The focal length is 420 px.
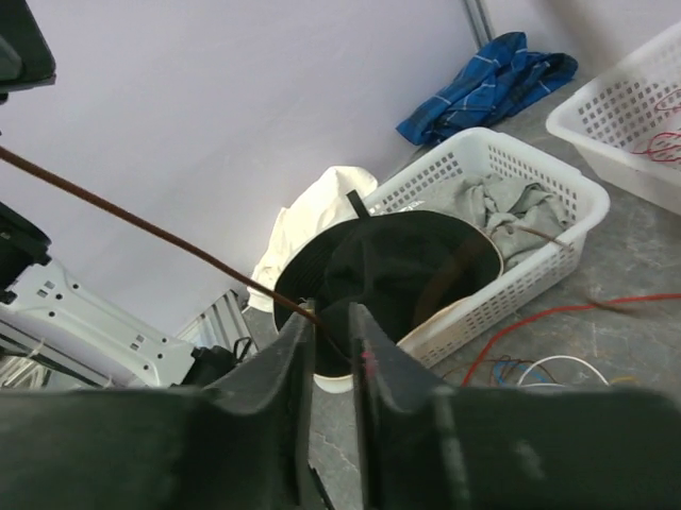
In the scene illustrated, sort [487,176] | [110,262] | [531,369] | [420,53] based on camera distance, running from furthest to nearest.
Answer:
[420,53] > [110,262] > [487,176] > [531,369]

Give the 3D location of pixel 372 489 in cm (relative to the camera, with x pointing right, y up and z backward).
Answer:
(0.6, -3.8, -6.7)

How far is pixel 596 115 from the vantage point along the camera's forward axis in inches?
20.19

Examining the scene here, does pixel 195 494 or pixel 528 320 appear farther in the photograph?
pixel 528 320

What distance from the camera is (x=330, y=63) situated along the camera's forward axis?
0.741m

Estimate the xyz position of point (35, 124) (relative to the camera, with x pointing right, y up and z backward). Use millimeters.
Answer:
(-444, 192, -603)

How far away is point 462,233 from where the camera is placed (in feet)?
1.571

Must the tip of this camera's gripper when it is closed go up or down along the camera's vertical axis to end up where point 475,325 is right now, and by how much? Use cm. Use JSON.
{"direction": "down", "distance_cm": 5.5}

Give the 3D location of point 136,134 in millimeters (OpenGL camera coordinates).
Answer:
(-324, 195, -663)

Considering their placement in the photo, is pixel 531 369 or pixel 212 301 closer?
pixel 531 369

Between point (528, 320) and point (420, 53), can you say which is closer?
point (528, 320)

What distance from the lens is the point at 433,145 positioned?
78.0 cm

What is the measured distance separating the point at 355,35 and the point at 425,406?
0.811 m

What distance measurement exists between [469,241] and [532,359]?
14.2 centimetres

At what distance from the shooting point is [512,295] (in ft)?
1.430

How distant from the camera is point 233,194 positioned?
77.3 centimetres

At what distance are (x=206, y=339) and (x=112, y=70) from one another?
473 millimetres

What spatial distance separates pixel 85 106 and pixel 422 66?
0.601 m

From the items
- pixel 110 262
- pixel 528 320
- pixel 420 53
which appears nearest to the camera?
pixel 528 320

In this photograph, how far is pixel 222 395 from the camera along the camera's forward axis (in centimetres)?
7.1

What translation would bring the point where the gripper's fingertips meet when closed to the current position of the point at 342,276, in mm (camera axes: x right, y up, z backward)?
(6, -4, -343)

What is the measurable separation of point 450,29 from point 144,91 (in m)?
0.579

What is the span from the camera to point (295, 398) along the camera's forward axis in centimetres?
7.4

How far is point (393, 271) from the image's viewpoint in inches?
15.99

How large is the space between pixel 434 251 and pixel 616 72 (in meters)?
0.324

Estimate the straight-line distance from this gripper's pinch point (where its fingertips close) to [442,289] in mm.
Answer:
301

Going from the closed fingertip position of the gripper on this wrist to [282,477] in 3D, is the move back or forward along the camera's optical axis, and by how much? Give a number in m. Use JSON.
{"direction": "back", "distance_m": 0.089}
